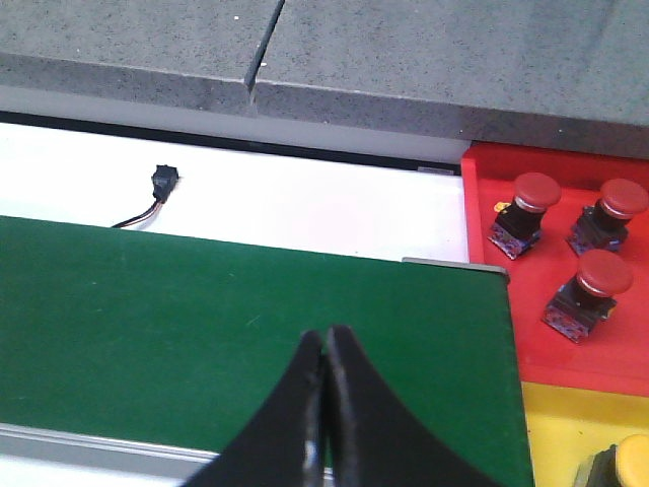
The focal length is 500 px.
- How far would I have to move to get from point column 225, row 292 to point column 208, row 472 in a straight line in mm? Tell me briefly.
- About 289 millimeters.
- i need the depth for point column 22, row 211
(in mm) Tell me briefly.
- 476 millimeters, roughly.
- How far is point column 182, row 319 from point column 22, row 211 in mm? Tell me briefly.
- The distance is about 249 millimeters.
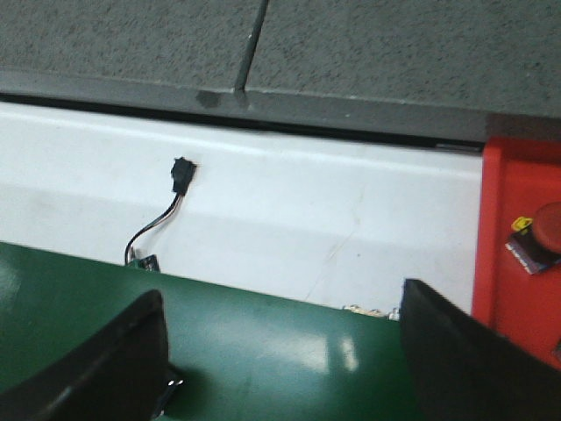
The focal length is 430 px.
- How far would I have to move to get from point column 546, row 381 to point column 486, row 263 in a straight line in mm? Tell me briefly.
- About 305 millimeters.
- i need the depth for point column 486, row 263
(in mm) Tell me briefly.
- 345 millimeters, roughly.
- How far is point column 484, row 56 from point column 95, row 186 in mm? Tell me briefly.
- The distance is about 407 millimeters.
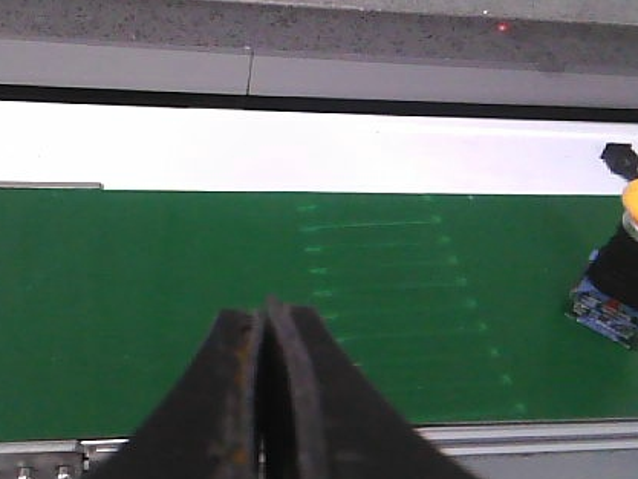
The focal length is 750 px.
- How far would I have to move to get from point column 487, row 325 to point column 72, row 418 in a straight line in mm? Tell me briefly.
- About 194 millimeters.
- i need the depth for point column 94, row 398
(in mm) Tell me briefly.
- 305 millimeters, roughly.
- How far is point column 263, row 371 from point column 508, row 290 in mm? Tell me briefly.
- The distance is about 297 millimeters.
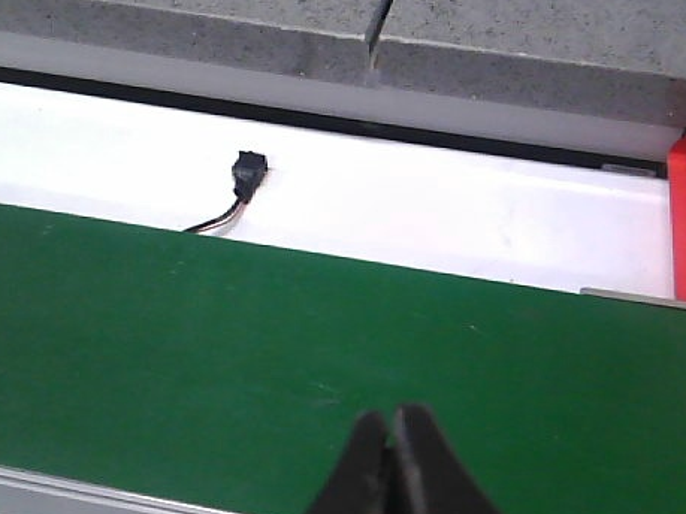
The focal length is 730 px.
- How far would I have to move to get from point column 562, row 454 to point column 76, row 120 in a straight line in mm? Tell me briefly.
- About 452 millimeters.
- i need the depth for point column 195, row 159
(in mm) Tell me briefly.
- 563 millimeters, roughly.
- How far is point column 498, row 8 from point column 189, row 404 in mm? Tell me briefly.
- The distance is about 338 millimeters.
